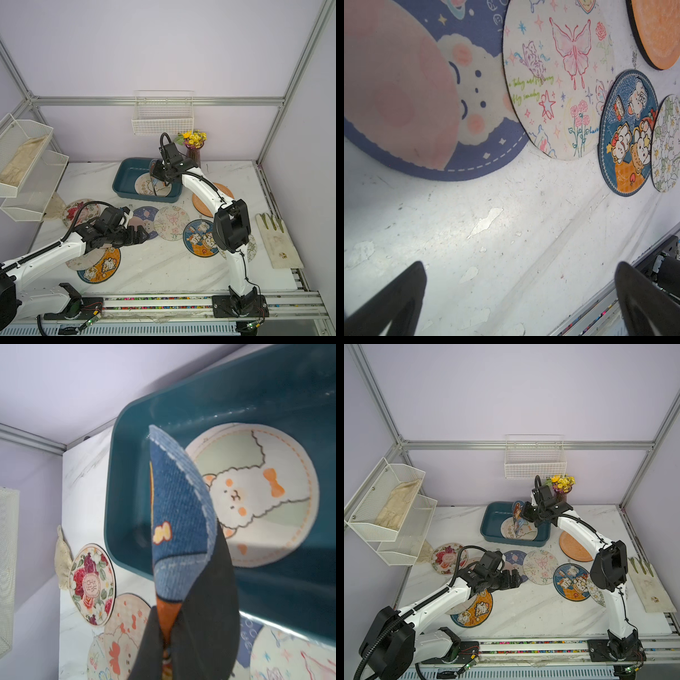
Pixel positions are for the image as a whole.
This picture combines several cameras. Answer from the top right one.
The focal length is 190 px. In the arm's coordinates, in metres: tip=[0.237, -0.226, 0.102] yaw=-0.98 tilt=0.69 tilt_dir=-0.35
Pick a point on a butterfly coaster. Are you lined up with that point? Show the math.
Butterfly coaster: pixel (561, 79)
Going straight down, the gripper lands at: (470, 220)
Error right in the image ≈ 0.100 m
Error up in the image ≈ 0.128 m
Image right, in the arm's axes = (cos(yaw), sin(yaw)) = (cos(-0.98), sin(-0.98)) = (0.557, -0.830)
Image up, in the arm's axes = (-sin(yaw), cos(yaw)) = (0.830, 0.557)
Move = error right × image right + error up × image up = 0.100 × (0.557, -0.830) + 0.128 × (0.830, 0.557) = (0.162, -0.012) m
Goal = tip + move = (0.237, -0.226) + (0.162, -0.012) = (0.399, -0.238) m
Distance to move = √(0.162² + (-0.012)²) = 0.162 m
Lined up (within 0.02 m)? 0.162 ≥ 0.02, so no
